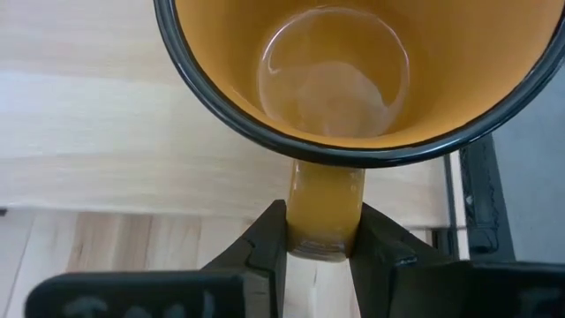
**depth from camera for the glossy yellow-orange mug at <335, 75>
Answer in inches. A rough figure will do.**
I'd estimate 5 in.

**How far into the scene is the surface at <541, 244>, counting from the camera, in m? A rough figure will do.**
The depth is 1.29 m.

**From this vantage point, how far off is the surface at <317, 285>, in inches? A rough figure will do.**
That's 12 in.

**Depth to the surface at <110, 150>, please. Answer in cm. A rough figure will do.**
Somewhere near 18 cm.

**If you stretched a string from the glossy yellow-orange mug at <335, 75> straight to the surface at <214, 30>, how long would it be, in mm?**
Straight line: 50 mm.

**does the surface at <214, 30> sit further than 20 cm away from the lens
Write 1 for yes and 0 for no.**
0

